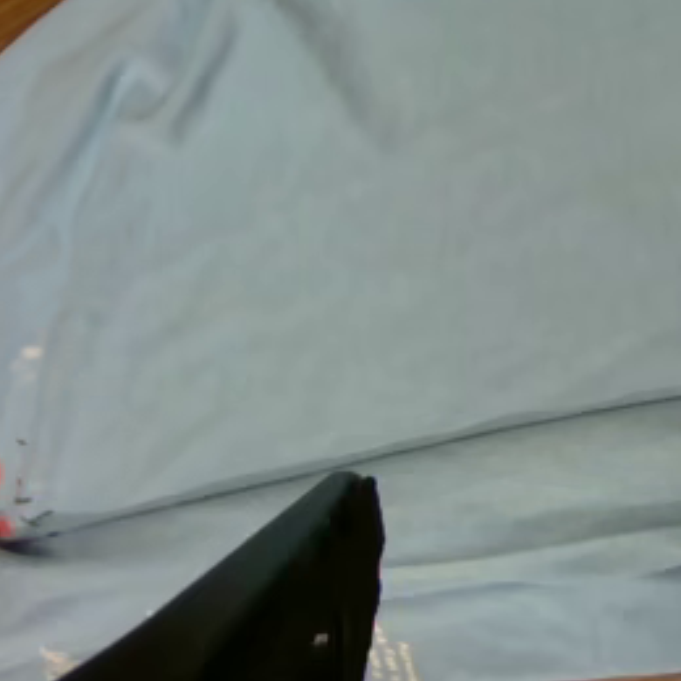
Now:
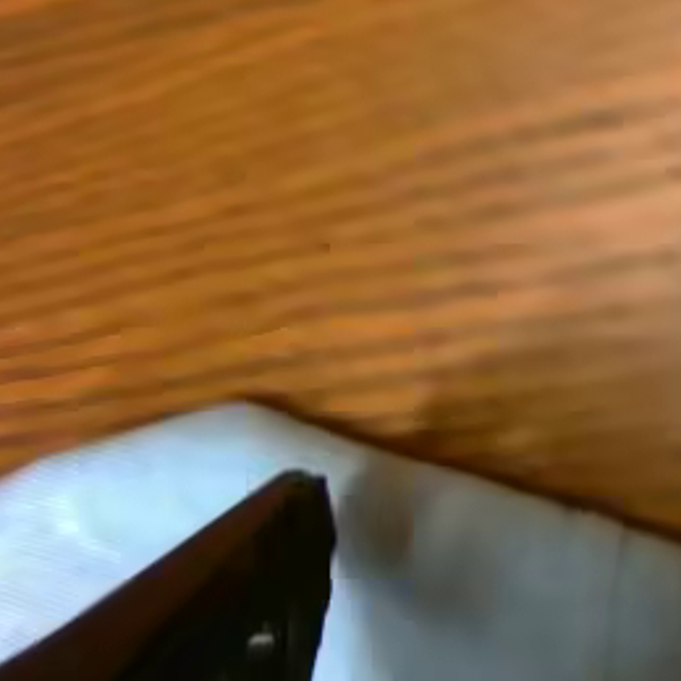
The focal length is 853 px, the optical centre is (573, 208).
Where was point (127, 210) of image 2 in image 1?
out of view
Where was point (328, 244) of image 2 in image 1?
out of view
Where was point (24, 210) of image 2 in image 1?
out of view
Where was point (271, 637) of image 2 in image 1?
on the gripper
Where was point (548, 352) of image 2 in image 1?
out of view
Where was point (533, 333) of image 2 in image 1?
out of view
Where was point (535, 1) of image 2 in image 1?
out of view
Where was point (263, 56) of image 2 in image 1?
out of view
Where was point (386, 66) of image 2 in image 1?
out of view
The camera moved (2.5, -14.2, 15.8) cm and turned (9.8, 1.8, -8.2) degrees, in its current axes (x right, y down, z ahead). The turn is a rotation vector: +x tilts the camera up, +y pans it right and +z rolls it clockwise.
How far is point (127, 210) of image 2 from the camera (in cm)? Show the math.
Same point in image 1: out of view, so can't triangulate
Depth ≈ 13.4 cm
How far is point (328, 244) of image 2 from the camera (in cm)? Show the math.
Same point in image 1: out of view, so can't triangulate
Depth ≈ 12.3 cm
